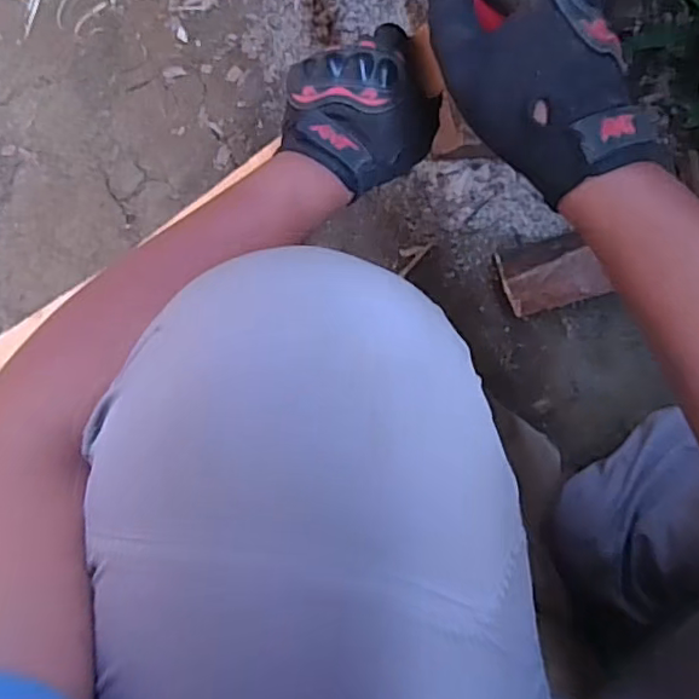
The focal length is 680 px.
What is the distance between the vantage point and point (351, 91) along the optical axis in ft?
1.456

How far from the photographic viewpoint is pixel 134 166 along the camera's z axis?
28.57 inches

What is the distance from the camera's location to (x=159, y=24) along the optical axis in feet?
2.364

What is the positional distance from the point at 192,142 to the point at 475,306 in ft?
1.187

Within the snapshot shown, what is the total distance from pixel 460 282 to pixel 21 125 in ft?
1.717

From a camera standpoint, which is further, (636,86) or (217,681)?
(636,86)

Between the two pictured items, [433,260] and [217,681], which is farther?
[433,260]

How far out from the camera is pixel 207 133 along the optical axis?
72.7 cm

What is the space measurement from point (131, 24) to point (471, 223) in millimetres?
449

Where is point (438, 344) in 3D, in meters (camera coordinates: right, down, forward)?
(0.032, -0.005, 0.247)

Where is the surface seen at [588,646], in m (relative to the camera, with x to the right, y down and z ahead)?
(0.190, 0.227, 0.590)

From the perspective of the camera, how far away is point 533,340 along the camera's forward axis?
0.737 m

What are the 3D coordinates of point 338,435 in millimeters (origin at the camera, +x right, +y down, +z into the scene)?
(-4, 25, 229)

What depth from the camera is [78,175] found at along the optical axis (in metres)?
0.722

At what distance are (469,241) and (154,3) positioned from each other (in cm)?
45.5

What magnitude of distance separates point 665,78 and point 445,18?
0.517 meters

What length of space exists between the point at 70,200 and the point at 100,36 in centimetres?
19.4

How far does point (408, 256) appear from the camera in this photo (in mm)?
724

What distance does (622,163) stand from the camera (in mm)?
324

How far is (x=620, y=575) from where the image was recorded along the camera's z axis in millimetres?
619
